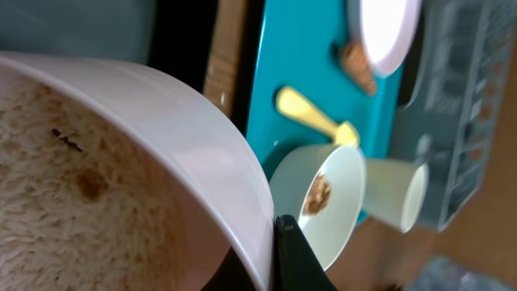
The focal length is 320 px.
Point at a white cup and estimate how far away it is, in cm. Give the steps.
Location: (397, 183)
Edge pixels: (392, 225), (398, 160)
Span in pixels = √((398 - 392)² + (225 - 160)²) = 65 px
True span ≈ 7.2 cm
Depth = focal length · true span / span in pixels = 320 · 7.2 / 65 = 35.4 cm
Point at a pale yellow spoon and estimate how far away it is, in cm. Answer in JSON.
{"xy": [295, 105], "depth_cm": 26.6}
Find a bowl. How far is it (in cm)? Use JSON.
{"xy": [321, 233], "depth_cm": 31.7}
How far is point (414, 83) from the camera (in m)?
0.467
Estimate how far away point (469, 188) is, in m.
0.722
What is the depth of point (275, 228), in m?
0.088
